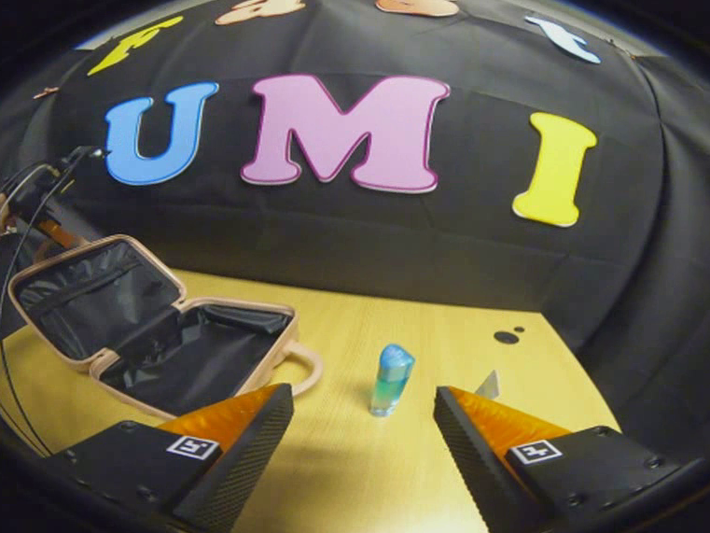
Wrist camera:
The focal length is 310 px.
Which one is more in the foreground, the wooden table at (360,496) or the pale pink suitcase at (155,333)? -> the wooden table
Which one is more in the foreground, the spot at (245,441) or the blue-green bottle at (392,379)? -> the spot at (245,441)
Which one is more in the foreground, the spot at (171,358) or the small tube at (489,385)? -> the small tube at (489,385)
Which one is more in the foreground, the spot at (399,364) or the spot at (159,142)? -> the spot at (399,364)
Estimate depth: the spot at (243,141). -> 51.8 centimeters
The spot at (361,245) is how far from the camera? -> 60.0 centimeters
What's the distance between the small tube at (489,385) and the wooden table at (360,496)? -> 20.1 centimeters
